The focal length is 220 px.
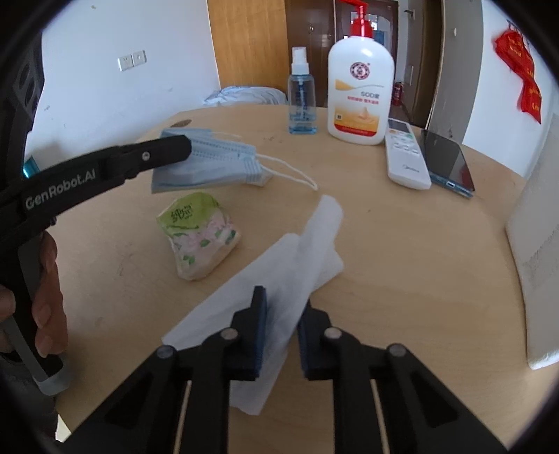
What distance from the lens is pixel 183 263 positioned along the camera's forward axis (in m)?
0.13

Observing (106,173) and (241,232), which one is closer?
(106,173)

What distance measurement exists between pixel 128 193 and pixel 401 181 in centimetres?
32.8

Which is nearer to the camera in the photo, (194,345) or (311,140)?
(194,345)

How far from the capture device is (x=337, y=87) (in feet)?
0.67

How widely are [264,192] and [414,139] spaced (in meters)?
0.22

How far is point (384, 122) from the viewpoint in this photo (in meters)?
0.22

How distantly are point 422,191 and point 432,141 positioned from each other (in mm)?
139

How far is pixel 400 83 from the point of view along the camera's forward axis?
94.69 inches

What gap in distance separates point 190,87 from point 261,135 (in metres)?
1.33

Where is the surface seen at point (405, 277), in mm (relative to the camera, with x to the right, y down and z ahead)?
(90, 28, 133)

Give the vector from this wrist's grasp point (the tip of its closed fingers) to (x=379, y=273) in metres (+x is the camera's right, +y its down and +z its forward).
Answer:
(0.069, -0.012, 0.009)

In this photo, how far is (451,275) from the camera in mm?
128

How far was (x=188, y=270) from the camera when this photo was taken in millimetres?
135

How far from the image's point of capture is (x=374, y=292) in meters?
0.13

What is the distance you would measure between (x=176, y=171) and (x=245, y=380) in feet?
0.42

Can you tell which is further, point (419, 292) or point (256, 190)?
point (256, 190)

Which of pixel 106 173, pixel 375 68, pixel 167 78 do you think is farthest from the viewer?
pixel 167 78

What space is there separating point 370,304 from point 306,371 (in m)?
0.08

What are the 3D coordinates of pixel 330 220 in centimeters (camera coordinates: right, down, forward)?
(2.8, -0.9, 11.5)

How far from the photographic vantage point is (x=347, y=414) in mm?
41

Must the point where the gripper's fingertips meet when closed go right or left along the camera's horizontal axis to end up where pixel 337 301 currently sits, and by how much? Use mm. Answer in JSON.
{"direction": "right", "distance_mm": 35}

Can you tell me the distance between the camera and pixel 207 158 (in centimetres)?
13.7

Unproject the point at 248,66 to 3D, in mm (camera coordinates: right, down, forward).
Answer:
(-233, -1258, 1184)

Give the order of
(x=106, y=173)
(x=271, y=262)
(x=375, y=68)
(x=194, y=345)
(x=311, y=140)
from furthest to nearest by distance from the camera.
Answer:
(x=311, y=140)
(x=375, y=68)
(x=271, y=262)
(x=194, y=345)
(x=106, y=173)

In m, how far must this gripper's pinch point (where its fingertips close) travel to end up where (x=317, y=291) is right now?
0.02

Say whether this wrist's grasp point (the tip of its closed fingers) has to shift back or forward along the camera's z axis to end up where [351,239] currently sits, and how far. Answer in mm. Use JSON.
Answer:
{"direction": "forward", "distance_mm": 29}
